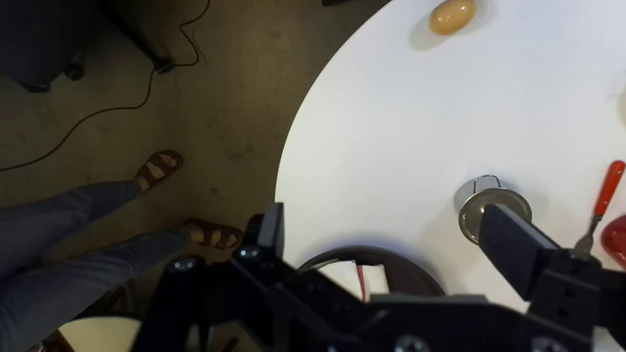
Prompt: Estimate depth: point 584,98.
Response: I'd say 521 mm.

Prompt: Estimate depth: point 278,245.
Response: I'd say 131 mm.

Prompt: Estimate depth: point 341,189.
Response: I'd say 649 mm.

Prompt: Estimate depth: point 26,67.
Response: I'd say 929 mm.

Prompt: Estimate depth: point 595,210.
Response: I'd say 565 mm.

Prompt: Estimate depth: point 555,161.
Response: I'd say 558 mm.

